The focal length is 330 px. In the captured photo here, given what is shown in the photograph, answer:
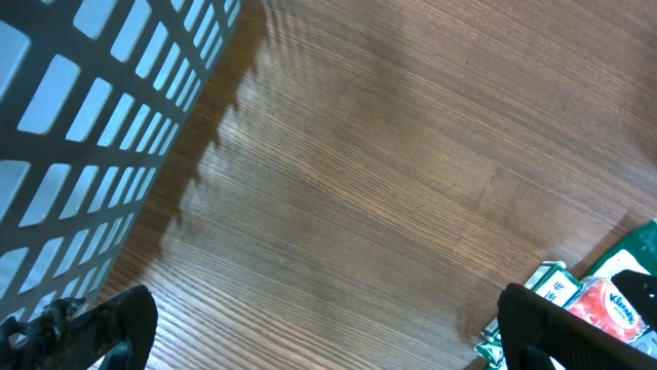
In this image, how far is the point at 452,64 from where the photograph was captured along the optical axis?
1.050 feet

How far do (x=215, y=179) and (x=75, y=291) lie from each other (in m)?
0.128

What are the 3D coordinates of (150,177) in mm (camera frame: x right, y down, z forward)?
(-139, -7, 257)

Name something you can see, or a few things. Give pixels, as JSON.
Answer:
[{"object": "grey mesh basket", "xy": [83, 103]}]

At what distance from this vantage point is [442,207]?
317 millimetres

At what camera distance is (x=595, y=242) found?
1.085 ft

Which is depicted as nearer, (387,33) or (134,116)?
(134,116)

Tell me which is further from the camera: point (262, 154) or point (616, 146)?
point (616, 146)

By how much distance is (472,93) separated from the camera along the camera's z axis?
12.65 inches

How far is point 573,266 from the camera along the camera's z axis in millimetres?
328

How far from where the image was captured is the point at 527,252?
324 mm

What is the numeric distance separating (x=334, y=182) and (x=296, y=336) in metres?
0.144

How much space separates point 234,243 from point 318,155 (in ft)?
0.358

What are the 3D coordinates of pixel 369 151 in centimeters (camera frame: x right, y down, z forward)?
(3.7, -3.2, 31.1)

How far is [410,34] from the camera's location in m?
0.317

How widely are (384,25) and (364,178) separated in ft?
0.480

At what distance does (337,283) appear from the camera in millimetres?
306
